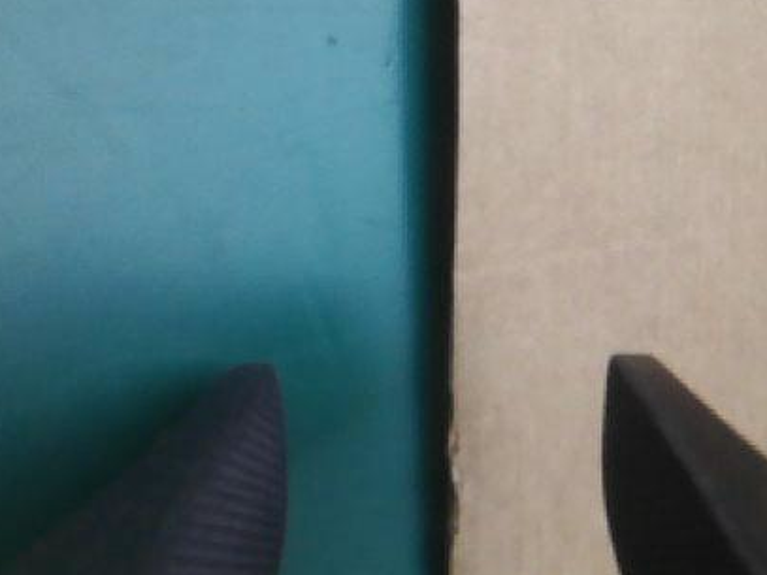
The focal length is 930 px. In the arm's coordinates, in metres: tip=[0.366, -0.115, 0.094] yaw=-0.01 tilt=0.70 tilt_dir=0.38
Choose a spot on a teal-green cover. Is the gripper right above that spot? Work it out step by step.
Teal-green cover: at (119, 59)
Going straight down, the gripper lands at: (363, 391)
Error right in the image ~ -0.032 m
Error up in the image ~ 0.048 m
Image right, in the arm's axes = (cos(yaw), sin(yaw)) = (cos(-0.01), sin(-0.01)) = (1.000, -0.010)
Image up, in the arm's axes = (-sin(yaw), cos(yaw)) = (0.010, 1.000)
Move = error right * image right + error up * image up = -0.032 * (1.000, -0.010) + 0.048 * (0.010, 1.000) = (-0.032, 0.048) m
New position = tip + move = (0.366, -0.115) + (-0.032, 0.048) = (0.334, -0.067) m
Length of the move = sqrt((-0.032)**2 + 0.048**2) = 0.058 m
Lined up (within 0.02 m)? 0.058 >= 0.02, so no
